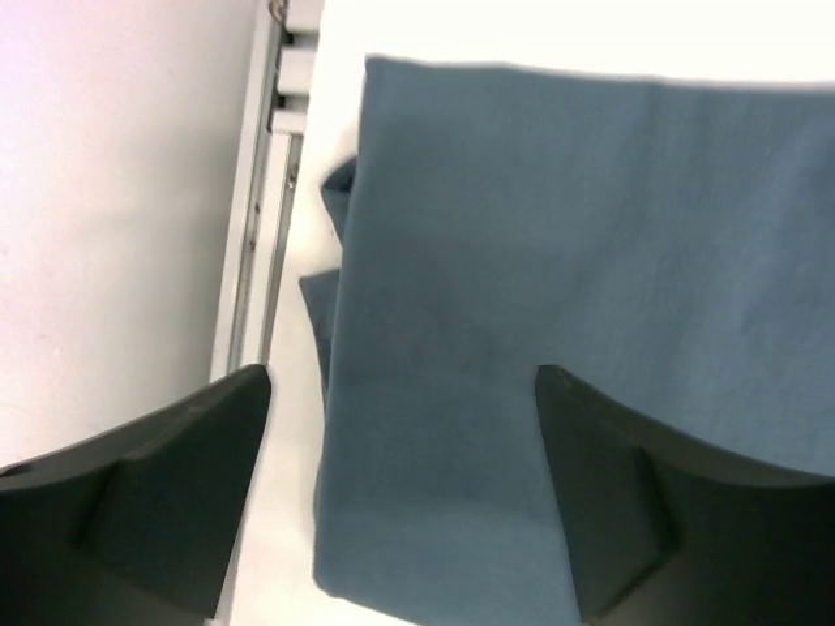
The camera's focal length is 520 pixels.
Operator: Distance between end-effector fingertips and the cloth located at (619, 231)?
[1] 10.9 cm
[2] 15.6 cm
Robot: [1]
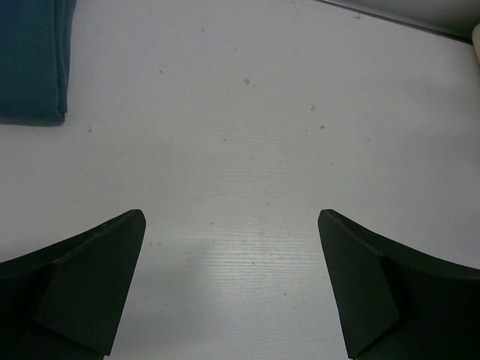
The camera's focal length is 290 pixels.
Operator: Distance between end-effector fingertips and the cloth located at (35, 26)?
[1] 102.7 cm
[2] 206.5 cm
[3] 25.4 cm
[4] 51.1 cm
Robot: [3]
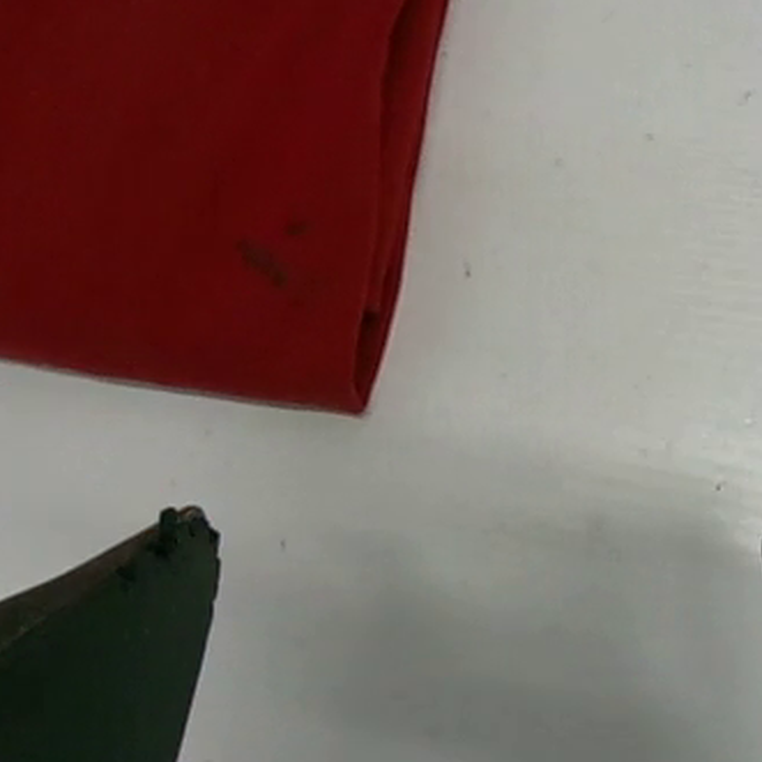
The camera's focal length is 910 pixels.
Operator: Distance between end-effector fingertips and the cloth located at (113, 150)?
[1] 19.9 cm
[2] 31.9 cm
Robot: [1]
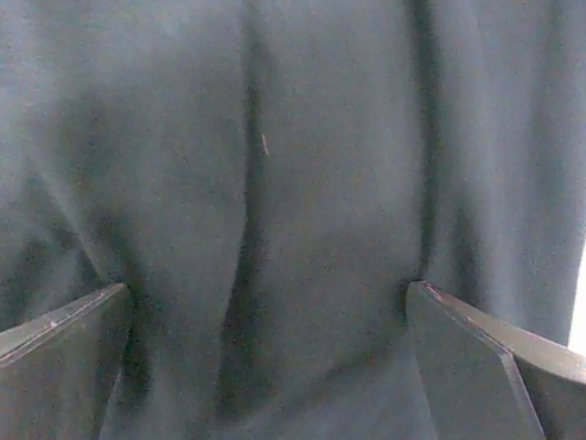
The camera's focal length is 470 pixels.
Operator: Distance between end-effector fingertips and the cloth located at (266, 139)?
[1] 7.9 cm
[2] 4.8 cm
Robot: [2]
